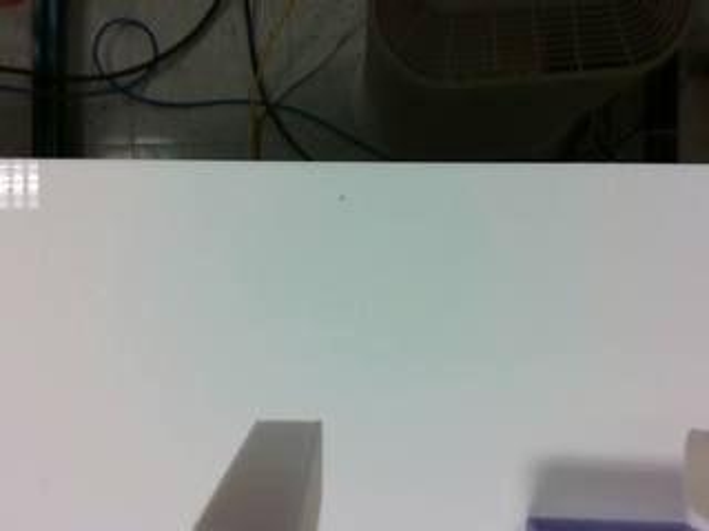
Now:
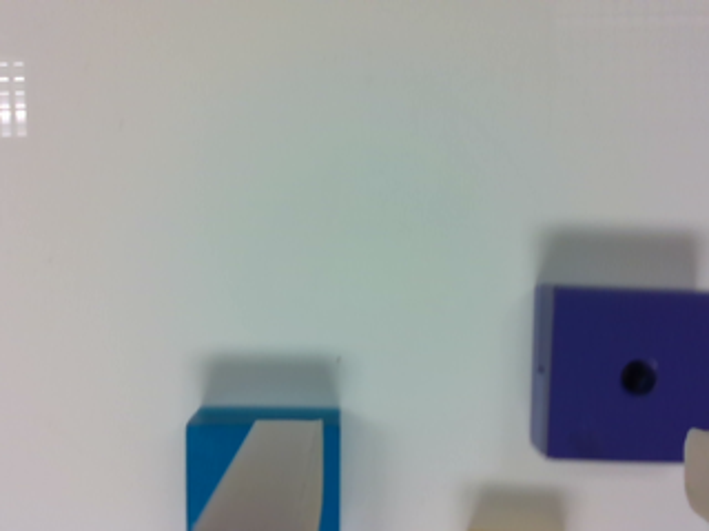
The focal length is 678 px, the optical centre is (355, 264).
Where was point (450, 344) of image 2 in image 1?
out of view
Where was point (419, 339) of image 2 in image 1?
out of view
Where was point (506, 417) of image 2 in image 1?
out of view
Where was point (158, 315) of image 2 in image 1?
out of view
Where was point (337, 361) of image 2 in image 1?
out of view
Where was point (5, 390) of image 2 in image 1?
out of view
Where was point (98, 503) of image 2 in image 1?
out of view
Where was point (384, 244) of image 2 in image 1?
out of view
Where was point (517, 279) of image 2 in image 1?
out of view
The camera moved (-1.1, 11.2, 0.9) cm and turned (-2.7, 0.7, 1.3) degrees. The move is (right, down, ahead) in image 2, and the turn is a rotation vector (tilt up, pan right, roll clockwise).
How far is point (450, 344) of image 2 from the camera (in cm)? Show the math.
Match in image 1: out of view, so can't triangulate
Estimated depth ≈ 29.4 cm
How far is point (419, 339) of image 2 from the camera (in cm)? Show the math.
Match in image 1: out of view, so can't triangulate
Estimated depth ≈ 29.4 cm
